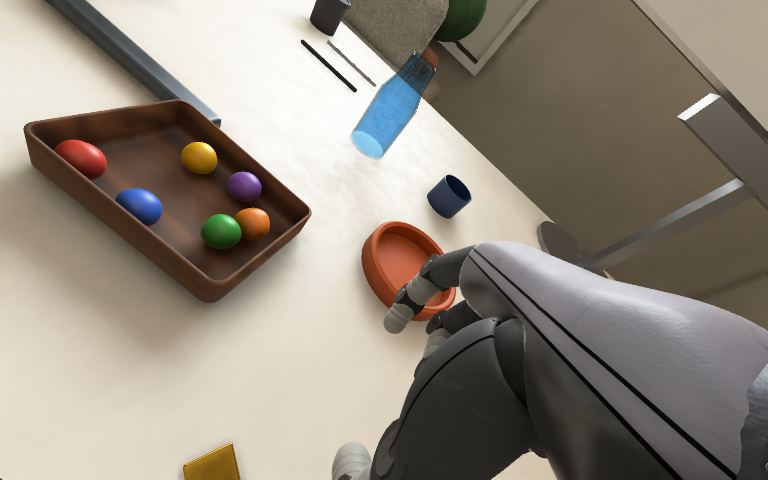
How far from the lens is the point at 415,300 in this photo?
172 millimetres

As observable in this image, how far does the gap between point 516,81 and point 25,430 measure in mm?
1944

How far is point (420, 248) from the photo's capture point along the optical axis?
1.349ft

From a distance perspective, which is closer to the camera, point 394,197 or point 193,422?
point 193,422

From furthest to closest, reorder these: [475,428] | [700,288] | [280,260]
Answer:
1. [700,288]
2. [280,260]
3. [475,428]

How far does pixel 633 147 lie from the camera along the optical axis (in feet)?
5.14

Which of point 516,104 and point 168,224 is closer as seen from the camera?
point 168,224

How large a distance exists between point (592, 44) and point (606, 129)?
41.6cm

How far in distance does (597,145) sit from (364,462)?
1987mm

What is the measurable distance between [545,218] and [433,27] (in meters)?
0.83

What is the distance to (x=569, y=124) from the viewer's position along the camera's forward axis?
5.305ft

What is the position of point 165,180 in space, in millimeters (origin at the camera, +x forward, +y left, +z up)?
(256, 186, 51)

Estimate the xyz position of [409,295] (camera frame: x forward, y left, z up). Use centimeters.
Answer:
(17.3, -1.5, -3.2)

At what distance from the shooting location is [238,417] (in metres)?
0.20

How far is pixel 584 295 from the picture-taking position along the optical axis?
61 millimetres

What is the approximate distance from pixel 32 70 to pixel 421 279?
1.176ft

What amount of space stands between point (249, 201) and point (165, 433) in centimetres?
19.2

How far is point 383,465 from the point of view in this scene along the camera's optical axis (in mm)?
83

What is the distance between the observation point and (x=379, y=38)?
1.18 meters

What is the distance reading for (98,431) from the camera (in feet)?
0.52

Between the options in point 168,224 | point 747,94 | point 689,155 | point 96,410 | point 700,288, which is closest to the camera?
point 96,410

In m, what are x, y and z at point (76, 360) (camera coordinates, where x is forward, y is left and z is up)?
(0.168, 0.171, -0.067)

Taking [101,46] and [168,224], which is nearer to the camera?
[168,224]
